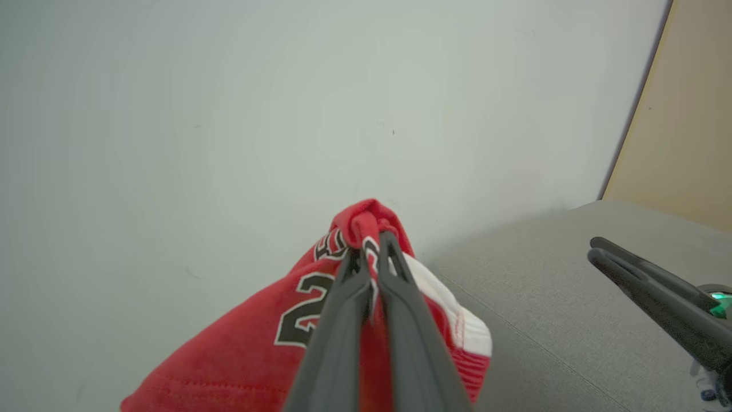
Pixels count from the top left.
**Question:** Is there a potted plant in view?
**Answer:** No, there is no potted plant in view.

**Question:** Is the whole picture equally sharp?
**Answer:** No, the gripper fingers closest to the camera look blurry.

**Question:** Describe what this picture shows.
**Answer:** A gripper pinches a red garment with black and white lettering in front of a pale wall and a grey padded surface, with another dark gripper at the right.

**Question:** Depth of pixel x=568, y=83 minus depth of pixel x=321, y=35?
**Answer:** 44.3 centimetres.

